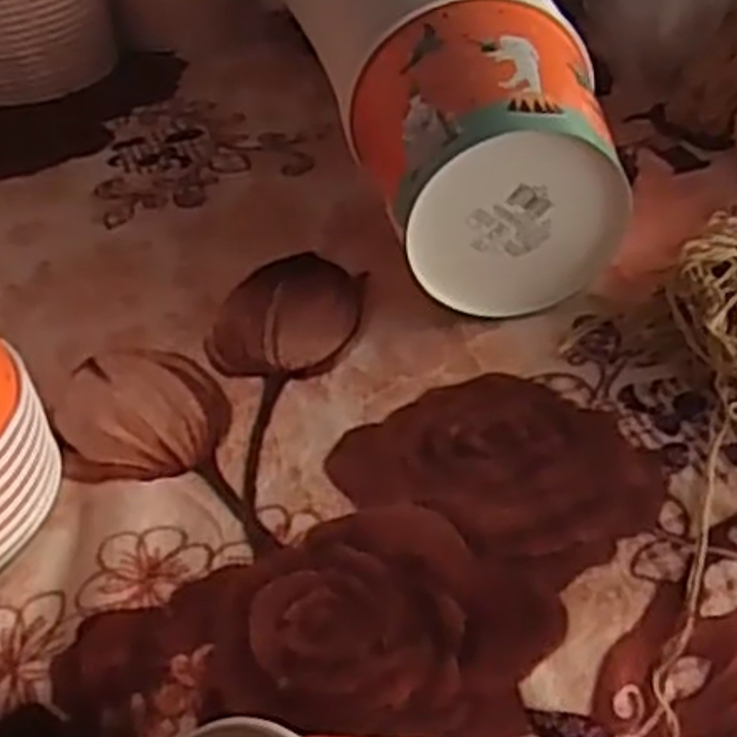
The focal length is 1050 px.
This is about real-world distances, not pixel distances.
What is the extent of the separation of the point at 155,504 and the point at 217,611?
0.264ft

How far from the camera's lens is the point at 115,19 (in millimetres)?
1023

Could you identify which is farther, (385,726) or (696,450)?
(696,450)

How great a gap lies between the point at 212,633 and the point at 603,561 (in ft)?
0.597

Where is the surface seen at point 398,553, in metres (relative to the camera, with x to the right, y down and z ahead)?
(0.014, 0.088, 0.506)

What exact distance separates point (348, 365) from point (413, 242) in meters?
0.085

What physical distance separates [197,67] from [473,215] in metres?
0.496

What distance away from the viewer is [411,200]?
0.581 meters

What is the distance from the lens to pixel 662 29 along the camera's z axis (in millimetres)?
802

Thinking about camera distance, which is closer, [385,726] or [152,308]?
[385,726]

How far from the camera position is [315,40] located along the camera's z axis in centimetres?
83.0

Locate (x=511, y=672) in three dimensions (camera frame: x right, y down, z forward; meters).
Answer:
(0.063, 0.134, 0.468)

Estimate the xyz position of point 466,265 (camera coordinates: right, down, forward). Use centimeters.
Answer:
(5.8, -6.1, 61.3)

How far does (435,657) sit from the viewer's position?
46.5 centimetres

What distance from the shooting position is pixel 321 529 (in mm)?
525

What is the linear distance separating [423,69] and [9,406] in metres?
0.292

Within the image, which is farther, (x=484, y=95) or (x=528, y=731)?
(x=484, y=95)

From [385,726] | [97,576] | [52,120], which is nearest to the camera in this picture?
[385,726]

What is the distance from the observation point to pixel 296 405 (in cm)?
60.0

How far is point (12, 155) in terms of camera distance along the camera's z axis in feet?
3.244

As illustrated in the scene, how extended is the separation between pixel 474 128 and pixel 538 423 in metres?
0.162

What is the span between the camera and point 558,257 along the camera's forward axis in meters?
0.616

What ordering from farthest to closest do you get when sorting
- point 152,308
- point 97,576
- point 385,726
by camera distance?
point 152,308
point 97,576
point 385,726
